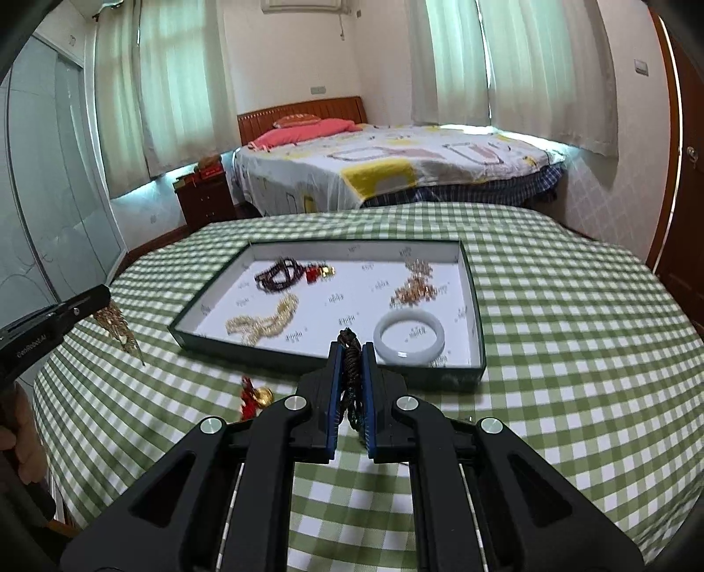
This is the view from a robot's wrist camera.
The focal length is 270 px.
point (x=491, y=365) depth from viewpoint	8.7 inches
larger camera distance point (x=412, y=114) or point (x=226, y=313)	point (x=412, y=114)
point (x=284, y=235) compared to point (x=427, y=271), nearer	point (x=427, y=271)
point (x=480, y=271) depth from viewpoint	13.4 inches
